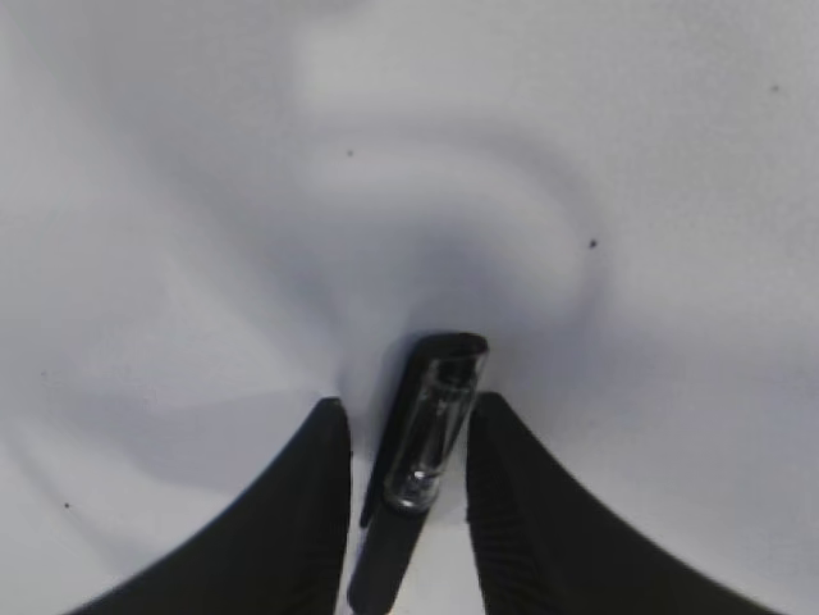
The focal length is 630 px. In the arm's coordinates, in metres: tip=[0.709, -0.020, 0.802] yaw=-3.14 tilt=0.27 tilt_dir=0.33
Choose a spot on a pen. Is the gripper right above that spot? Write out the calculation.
Pen: pixel (434, 424)
Going straight down, the gripper lands at: (406, 415)
Error right in the image ≈ 0.007 m
Error up in the image ≈ 0.004 m
Image right, in the arm's axes = (cos(yaw), sin(yaw)) = (cos(-3.14), sin(-3.14)) = (-1.000, -0.002)
Image up, in the arm's axes = (-sin(yaw), cos(yaw)) = (0.002, -1.000)
Move = error right * image right + error up * image up = 0.007 * (-1.000, -0.002) + 0.004 * (0.002, -1.000) = (-0.007, -0.004) m
New position = tip + move = (0.709, -0.020) + (-0.007, -0.004) = (0.702, -0.024) m
Length of the move = sqrt((-0.007)^2 + (-0.004)^2) = 0.008 m
Lined up (within 0.02 m)? 0.008 < 0.02, so yes
